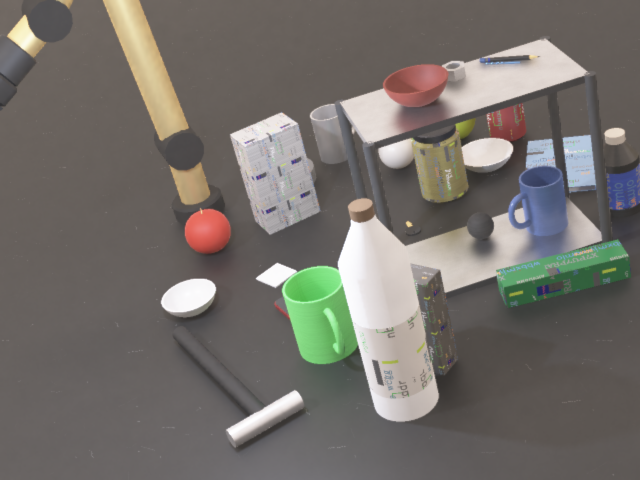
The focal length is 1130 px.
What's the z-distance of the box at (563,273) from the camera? 5 feet.
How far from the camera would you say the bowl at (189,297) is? 6 feet.
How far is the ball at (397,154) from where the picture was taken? 7 feet.
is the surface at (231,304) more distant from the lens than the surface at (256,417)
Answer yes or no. Yes.
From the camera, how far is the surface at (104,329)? 6 feet.
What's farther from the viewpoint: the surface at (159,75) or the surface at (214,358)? The surface at (159,75).
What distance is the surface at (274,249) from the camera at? 6 feet.
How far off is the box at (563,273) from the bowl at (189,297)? 2 feet.
